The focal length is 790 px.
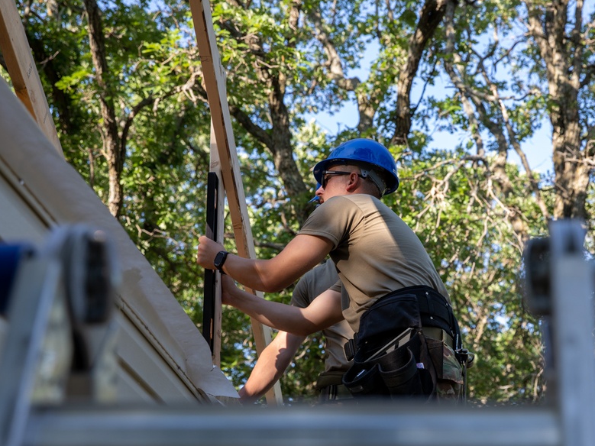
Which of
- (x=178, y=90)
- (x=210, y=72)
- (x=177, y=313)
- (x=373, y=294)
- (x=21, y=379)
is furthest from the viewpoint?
(x=178, y=90)

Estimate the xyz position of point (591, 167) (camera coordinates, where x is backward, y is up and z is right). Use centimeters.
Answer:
(-1148, 82, 433)

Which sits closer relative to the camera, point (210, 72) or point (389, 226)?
point (389, 226)

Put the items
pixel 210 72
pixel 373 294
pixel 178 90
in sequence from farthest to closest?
pixel 178 90, pixel 210 72, pixel 373 294

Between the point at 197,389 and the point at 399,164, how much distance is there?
840 centimetres

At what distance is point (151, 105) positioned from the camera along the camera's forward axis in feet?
38.1

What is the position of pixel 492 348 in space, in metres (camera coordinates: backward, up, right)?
(-11.88, -1.90, 2.95)

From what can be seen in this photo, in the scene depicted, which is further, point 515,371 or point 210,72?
point 515,371

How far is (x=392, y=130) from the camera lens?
39.6 ft

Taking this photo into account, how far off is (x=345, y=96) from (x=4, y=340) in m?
13.3

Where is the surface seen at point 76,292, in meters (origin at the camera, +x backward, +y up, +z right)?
(-0.88, -0.08, -0.24)

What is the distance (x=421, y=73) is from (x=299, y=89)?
263 cm

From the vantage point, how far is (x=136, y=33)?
441 inches

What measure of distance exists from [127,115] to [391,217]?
977 cm

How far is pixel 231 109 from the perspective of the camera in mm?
11911

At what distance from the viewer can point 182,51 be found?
393 inches

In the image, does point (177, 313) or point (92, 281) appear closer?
point (92, 281)

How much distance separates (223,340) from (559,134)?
20.1ft

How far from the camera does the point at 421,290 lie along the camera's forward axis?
9.62 ft

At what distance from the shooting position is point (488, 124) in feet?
40.8

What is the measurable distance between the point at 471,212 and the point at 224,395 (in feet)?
27.5

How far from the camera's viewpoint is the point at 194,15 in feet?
12.0

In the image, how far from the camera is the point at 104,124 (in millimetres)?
10278
